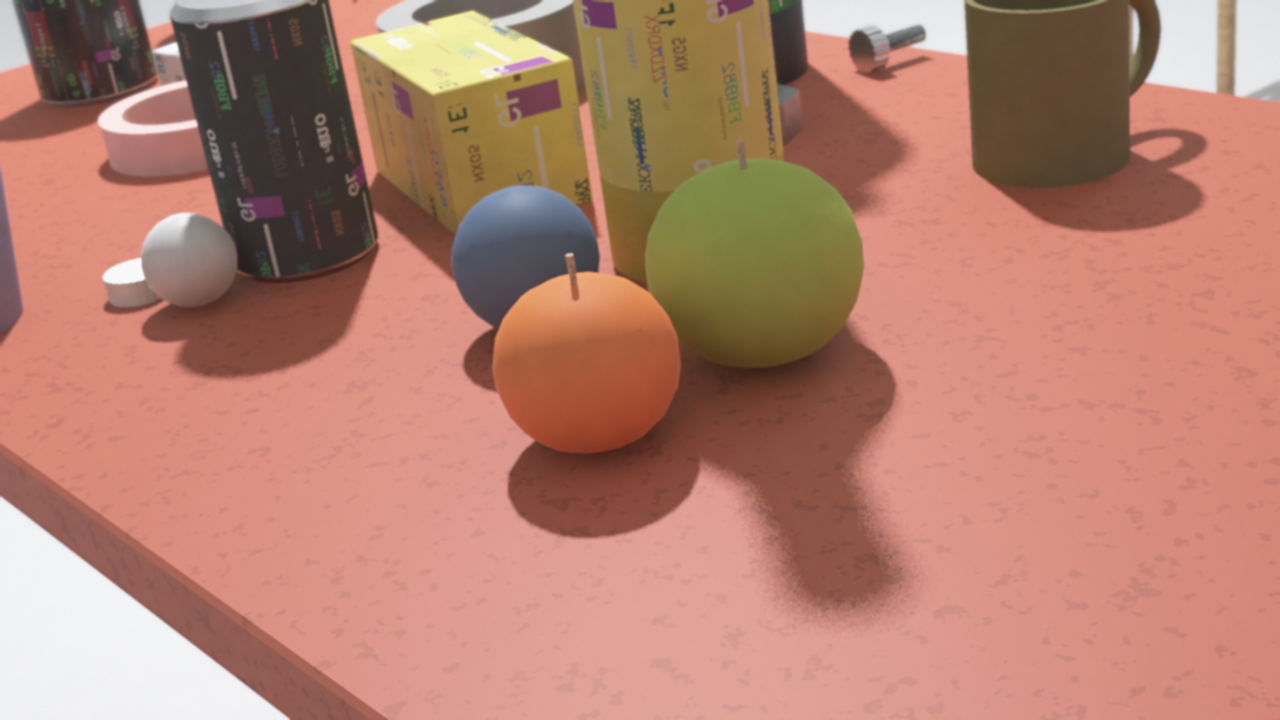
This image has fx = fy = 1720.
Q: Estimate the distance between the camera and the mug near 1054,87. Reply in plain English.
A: 713 millimeters from the camera.
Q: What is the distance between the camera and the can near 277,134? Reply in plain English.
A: The can near 277,134 sits about 716 millimeters away.
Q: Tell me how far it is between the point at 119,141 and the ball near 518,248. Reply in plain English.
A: approx 375 millimeters
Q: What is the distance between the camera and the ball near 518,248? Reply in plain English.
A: Depth: 631 millimeters.
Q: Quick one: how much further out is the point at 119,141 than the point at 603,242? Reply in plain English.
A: The point at 119,141 is 172 millimeters farther back.
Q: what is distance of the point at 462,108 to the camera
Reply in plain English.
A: Somewhere near 748 millimeters.
